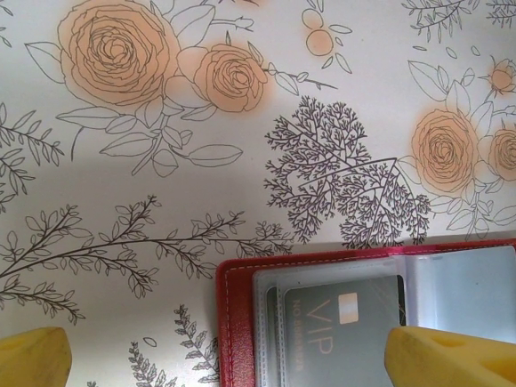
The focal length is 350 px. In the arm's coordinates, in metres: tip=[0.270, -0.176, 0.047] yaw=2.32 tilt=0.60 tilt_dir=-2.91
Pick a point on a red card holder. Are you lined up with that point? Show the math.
Red card holder: at (234, 279)
Going straight down, the gripper lands at: (210, 314)
Offset right in the image: about 0.009 m
Offset up in the image: about 0.012 m
Image right, in the arm's axes = (cos(yaw), sin(yaw)) = (cos(2.32), sin(2.32)) = (-0.681, 0.732)
Image up, in the arm's axes = (-sin(yaw), cos(yaw)) = (-0.732, -0.681)
Move = offset right * image right + offset up * image up = 0.009 * (-0.681, 0.732) + 0.012 * (-0.732, -0.681) = (-0.015, -0.002) m
New position = tip + move = (0.270, -0.176) + (-0.015, -0.002) = (0.255, -0.178) m
Length of the move = sqrt((-0.015)^2 + (-0.002)^2) = 0.015 m
Lined up (within 0.02 m)? 0.015 < 0.02, so yes
